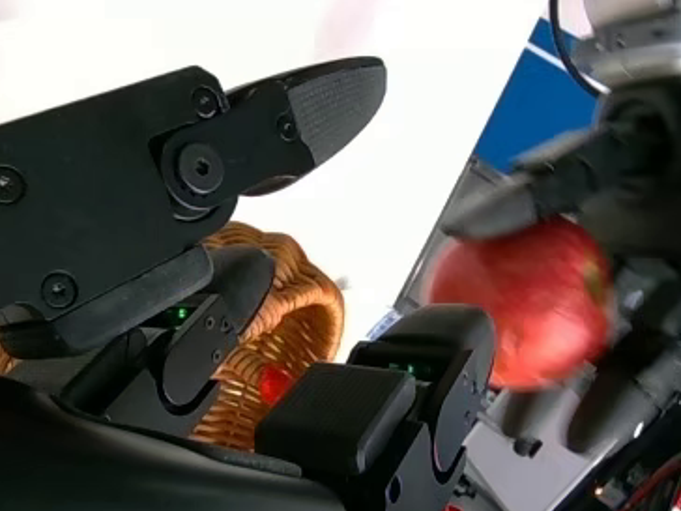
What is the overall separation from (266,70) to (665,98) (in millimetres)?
174

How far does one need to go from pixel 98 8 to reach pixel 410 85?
12.12 inches

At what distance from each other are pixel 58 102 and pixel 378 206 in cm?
40.0

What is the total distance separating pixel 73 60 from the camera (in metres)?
0.243

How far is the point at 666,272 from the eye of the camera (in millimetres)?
316

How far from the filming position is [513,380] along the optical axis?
0.302 meters

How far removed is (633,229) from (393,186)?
0.312 meters

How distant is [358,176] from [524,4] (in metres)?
0.224

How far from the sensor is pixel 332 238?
57.4cm

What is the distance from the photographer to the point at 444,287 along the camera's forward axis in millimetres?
311

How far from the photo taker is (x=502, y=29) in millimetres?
618

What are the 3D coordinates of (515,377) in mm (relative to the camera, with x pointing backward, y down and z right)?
(-301, 50, 72)

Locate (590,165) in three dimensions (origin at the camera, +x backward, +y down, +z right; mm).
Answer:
(-302, -37, 102)

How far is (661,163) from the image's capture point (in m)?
0.311

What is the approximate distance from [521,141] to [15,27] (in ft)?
3.702

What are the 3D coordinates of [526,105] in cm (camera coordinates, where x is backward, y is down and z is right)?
(-123.3, -24.7, 30.8)

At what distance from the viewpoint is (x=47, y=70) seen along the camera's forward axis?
23.5 centimetres

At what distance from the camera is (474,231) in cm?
29.5
